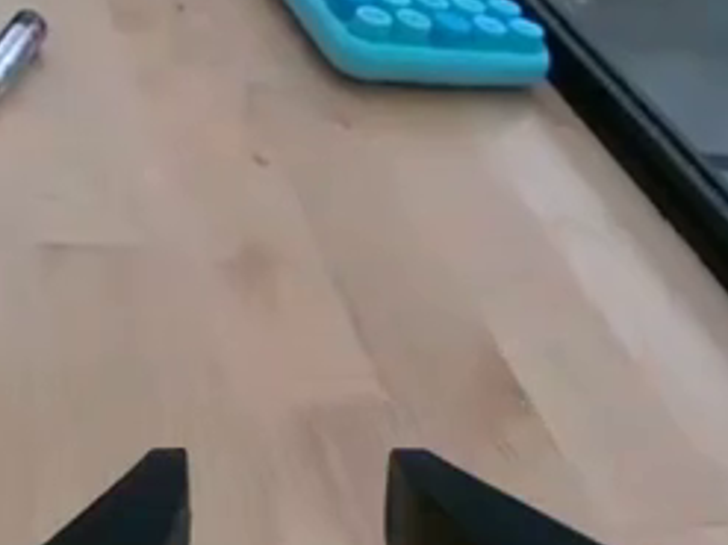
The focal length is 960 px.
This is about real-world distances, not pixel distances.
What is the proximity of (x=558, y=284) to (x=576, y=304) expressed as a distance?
10 mm

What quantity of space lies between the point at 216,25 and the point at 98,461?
24.3 centimetres

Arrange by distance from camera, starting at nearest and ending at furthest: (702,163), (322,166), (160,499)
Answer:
(160,499) < (322,166) < (702,163)

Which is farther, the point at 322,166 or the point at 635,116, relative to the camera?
the point at 635,116

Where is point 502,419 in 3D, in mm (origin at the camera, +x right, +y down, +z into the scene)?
(38, 43, 285)

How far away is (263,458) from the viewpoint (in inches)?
9.57

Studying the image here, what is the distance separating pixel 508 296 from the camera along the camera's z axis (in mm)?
332

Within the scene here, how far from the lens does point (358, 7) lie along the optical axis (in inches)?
16.03

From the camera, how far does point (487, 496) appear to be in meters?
0.093

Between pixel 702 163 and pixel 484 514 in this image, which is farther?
pixel 702 163

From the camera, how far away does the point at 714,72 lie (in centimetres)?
296.4

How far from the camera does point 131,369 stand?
25.0cm

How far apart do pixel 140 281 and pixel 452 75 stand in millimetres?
196

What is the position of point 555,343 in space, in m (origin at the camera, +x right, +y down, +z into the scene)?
(0.059, 0.023, 0.321)

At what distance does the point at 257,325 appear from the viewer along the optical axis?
28.0 centimetres

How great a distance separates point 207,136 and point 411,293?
0.095m

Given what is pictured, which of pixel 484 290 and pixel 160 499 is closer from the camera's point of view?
pixel 160 499

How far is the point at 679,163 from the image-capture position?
40.9 cm

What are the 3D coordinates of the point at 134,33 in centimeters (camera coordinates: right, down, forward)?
(-9.4, -9.7, 38.5)

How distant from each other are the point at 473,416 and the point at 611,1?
3.077 meters

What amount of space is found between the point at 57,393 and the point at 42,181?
3.53 inches

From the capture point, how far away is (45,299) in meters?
0.257

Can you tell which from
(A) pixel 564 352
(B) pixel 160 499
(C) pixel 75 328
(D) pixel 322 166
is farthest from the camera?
(D) pixel 322 166
